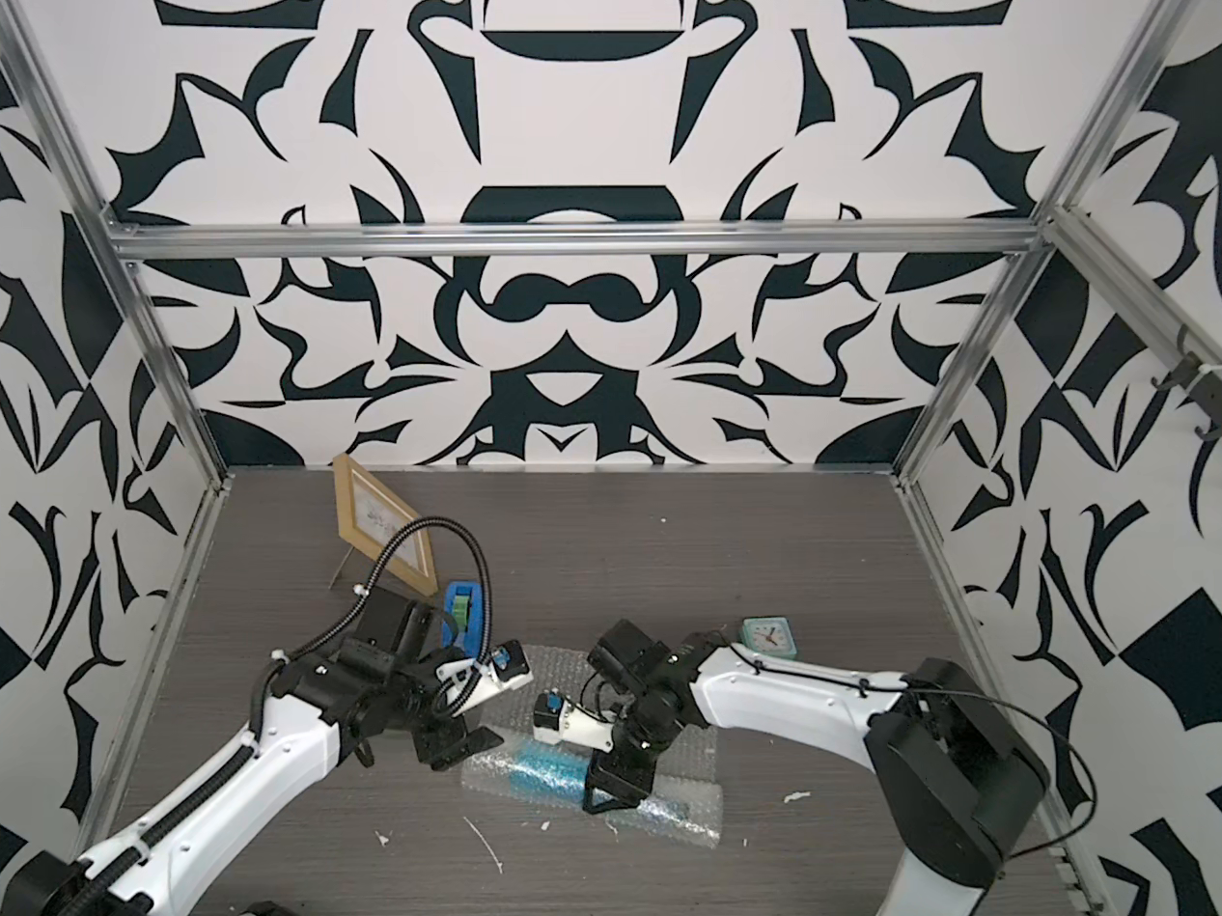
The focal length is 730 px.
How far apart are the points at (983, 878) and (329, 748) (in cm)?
45.5
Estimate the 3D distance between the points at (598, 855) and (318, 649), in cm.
43.0
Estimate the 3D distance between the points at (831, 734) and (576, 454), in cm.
78.8
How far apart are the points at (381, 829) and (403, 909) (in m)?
0.092
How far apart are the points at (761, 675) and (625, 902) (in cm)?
36.4
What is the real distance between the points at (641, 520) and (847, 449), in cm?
38.7
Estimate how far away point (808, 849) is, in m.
0.852
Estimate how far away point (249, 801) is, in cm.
48.7
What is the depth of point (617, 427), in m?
1.221
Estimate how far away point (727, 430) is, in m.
1.223
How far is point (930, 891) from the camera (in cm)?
56.0
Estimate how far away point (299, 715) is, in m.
0.550
